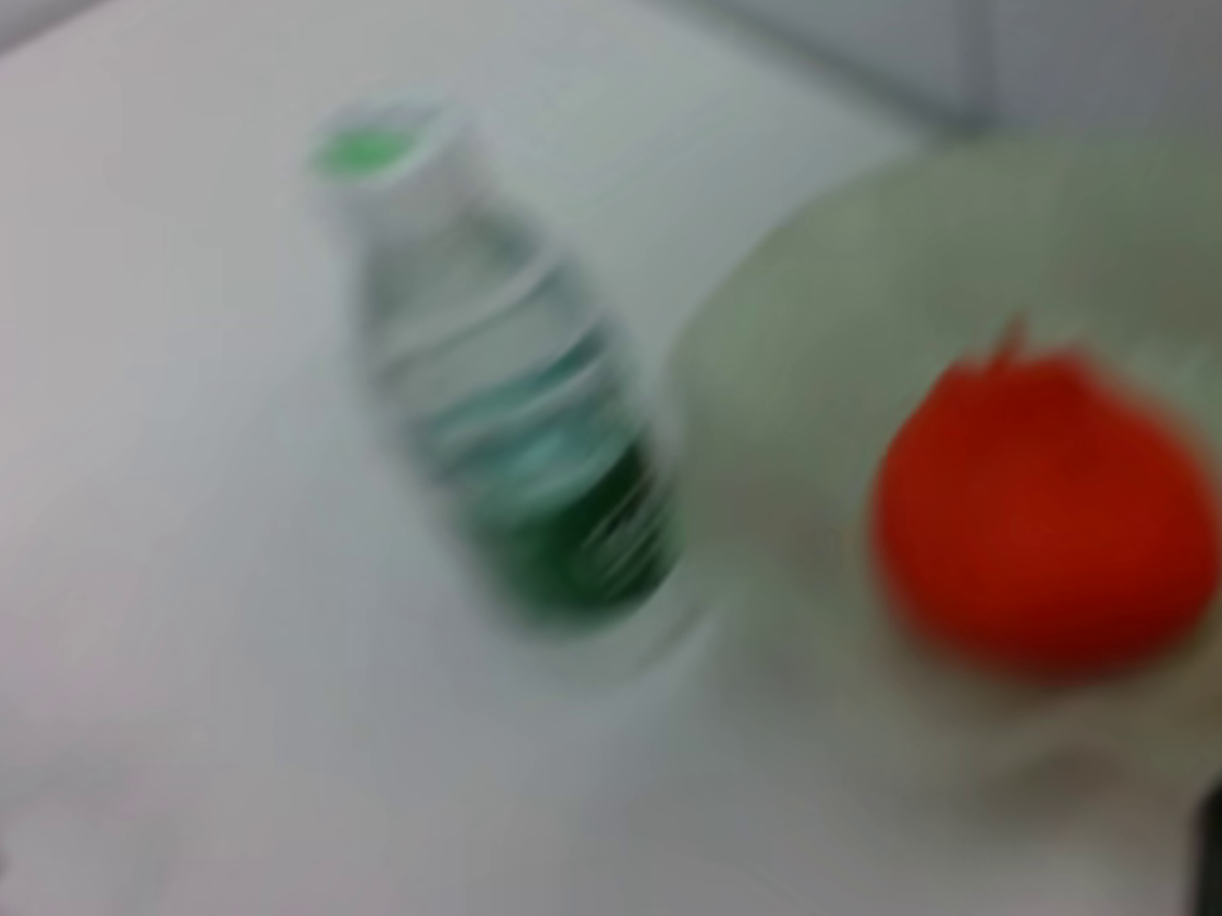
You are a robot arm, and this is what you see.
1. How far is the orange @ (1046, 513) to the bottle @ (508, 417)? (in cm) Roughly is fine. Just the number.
13
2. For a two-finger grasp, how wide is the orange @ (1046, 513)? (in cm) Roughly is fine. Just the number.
9
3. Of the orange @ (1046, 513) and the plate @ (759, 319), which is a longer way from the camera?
plate
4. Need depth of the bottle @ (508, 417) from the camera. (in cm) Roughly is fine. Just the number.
34
